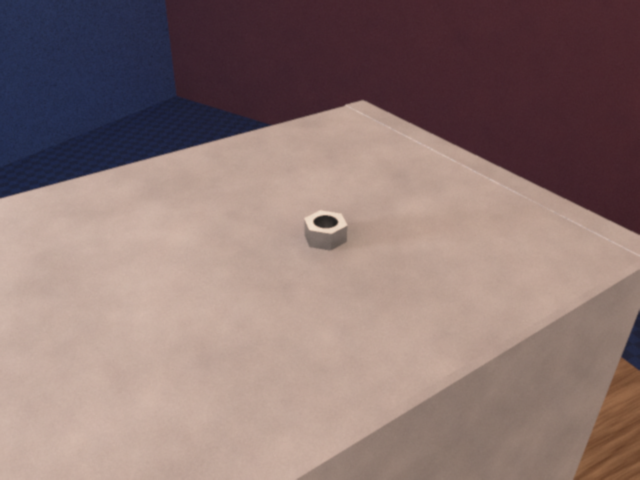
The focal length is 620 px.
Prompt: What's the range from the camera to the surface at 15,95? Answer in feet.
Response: around 10.0 feet

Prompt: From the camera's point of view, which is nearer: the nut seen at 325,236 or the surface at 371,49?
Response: the nut seen at 325,236

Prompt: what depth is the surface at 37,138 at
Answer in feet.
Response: around 10.5 feet

